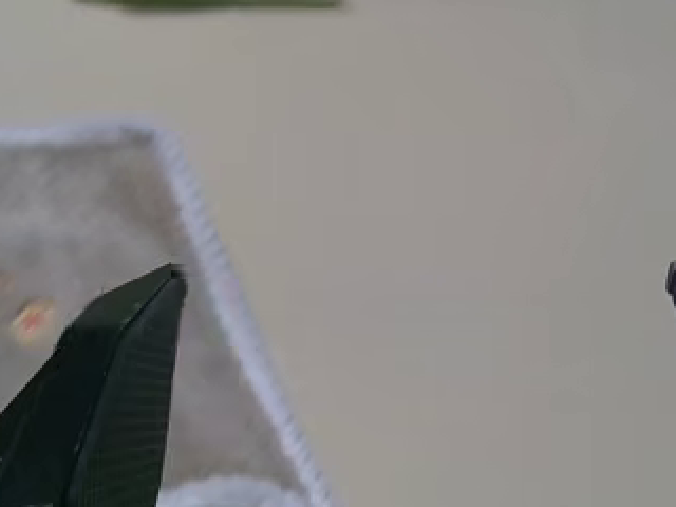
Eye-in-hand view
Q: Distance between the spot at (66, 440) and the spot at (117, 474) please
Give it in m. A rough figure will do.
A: 0.01m
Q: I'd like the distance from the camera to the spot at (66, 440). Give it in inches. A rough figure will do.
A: 3in
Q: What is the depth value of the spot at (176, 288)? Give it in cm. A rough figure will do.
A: 12cm
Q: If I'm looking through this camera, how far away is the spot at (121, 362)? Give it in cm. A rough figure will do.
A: 10cm
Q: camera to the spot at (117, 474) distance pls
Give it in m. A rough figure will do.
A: 0.09m
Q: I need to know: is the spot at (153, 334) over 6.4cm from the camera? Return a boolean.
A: true
